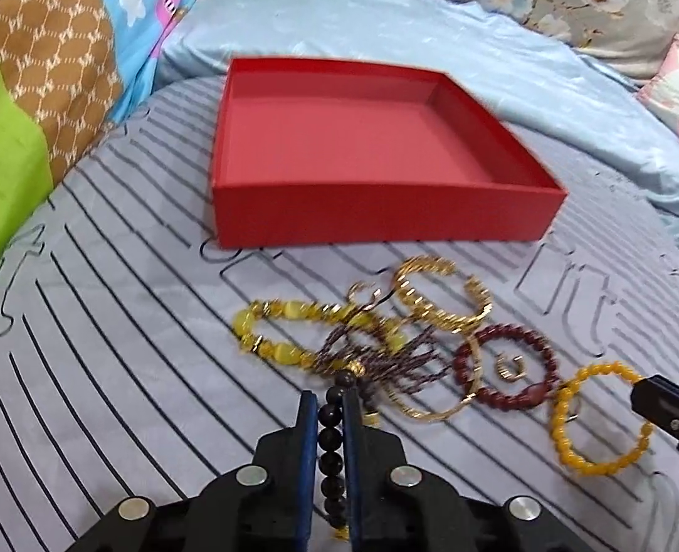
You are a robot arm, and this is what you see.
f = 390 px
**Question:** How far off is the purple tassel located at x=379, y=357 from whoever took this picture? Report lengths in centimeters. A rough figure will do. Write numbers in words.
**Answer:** Eighteen centimetres.

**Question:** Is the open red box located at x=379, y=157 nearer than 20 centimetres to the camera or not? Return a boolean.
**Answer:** False

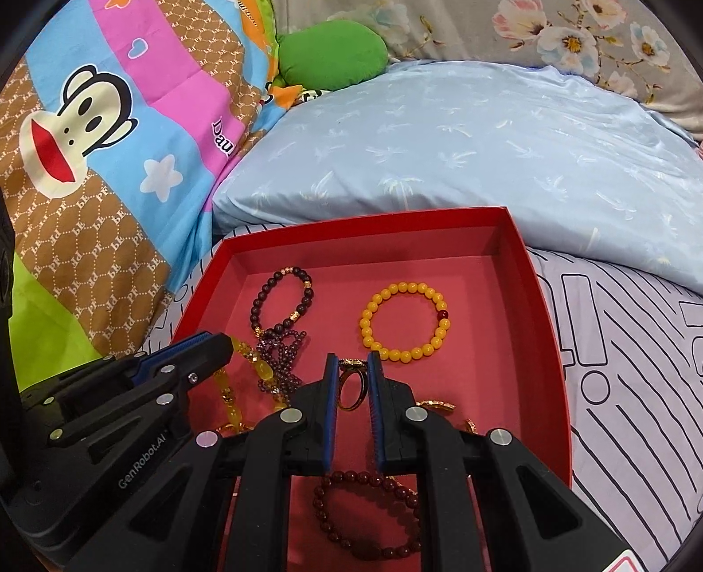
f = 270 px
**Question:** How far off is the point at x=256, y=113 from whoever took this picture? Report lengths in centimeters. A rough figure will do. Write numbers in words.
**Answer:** Forty-four centimetres.

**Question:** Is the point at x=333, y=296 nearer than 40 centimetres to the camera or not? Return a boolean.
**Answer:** True

